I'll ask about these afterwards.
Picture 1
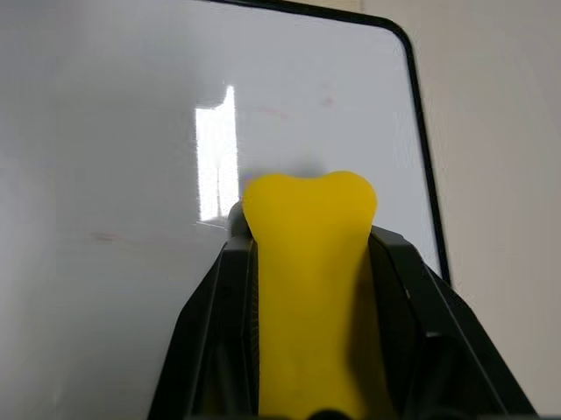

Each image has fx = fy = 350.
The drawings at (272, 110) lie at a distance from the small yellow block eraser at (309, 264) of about 53 mm.
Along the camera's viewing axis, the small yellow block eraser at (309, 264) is 86 mm out.
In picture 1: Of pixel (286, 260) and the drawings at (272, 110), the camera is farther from the drawings at (272, 110).
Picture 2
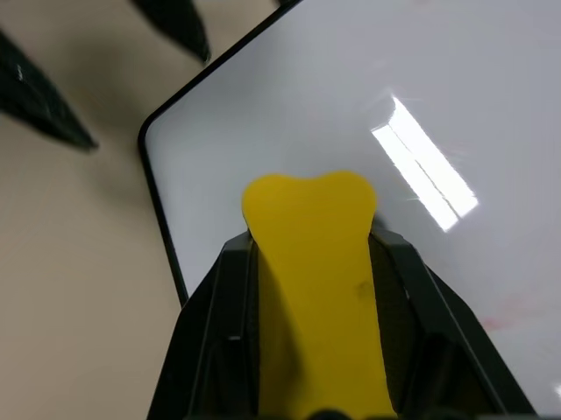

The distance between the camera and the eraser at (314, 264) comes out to 88 mm.
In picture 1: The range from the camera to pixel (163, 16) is 106 mm.
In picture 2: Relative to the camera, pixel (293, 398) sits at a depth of 78 mm.
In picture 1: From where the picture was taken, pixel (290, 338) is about 82 mm away.
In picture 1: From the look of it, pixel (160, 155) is 100 mm from the camera.
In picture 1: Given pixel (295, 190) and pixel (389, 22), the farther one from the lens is pixel (389, 22).
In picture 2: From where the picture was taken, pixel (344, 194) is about 92 mm away.
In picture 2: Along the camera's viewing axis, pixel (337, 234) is 90 mm out.
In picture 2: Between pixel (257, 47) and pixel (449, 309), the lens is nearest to pixel (449, 309).
